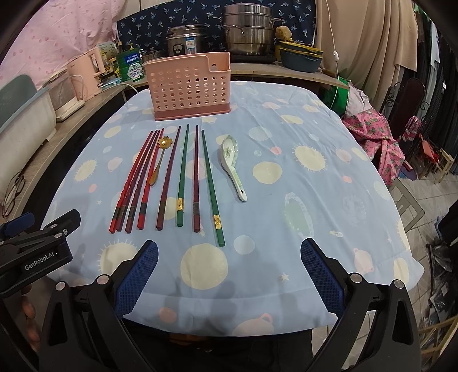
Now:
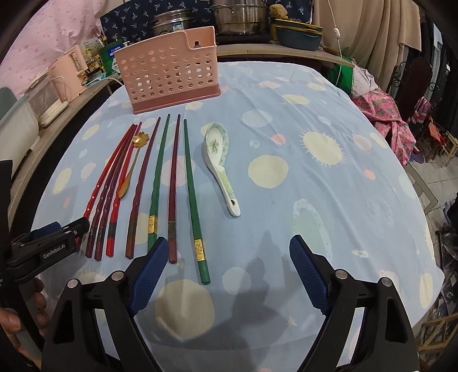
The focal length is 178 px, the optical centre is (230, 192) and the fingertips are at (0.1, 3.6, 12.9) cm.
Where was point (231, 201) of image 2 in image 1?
[240, 190]
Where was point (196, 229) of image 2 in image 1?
[215, 209]
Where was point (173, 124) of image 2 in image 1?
[193, 133]
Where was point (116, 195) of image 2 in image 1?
[147, 183]
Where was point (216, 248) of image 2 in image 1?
[229, 222]
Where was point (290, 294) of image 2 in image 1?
[284, 257]
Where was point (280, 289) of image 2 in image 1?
[276, 253]
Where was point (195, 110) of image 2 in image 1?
[210, 123]
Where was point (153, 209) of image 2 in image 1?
[181, 194]
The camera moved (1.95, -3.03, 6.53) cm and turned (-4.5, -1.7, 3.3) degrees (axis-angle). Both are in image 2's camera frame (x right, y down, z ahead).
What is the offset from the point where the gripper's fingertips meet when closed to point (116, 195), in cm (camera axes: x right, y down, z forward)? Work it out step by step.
Same point in image 1: (147, 183)
Lens distortion: too large to triangulate
Estimated depth ~ 18.8 cm
Right of the camera ~ -14.1 cm
Down from the camera ~ 0.3 cm
Offset = (right, down, depth) - fingertips = (-14.1, 0.3, 18.8) - (0.1, 3.6, 12.9) = (-14.2, -3.3, 5.9) cm
Would closing now pinch that exact spot? no
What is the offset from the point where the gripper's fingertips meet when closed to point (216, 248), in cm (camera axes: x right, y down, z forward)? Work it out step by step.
Same point in image 1: (229, 222)
Lens distortion: small
Without the rotation = (229, 222) rotated by (4.5, 1.7, -3.3) degrees = (236, 208)
Disparity in y = 208 - 248 = -40 px
Pixels from centre = 208 - 192 = 16 px
Depth = (focal length * move down - pixels from centre * move ahead) / disparity = (178 * (-3.03) - 16 * 6.53) / (-40) = (-539.34 - 104.48) / (-40) = -643.82 / (-40) = 16.1 cm
Right of the camera = (x - centre x) * depth / focal length = (216 - 230) * 16.1 / 178 = -1.3 cm
Down from the camera = (y - centre y) * depth / focal length = (248 - 192) * 16.1 / 178 = 5.1 cm
Offset = (right, down, depth) - fingertips = (-1.3, 5.1, 16.1) - (0.1, 3.6, 12.9) = (-1.4, 1.5, 3.2) cm
Would closing now pinch that exact spot? no
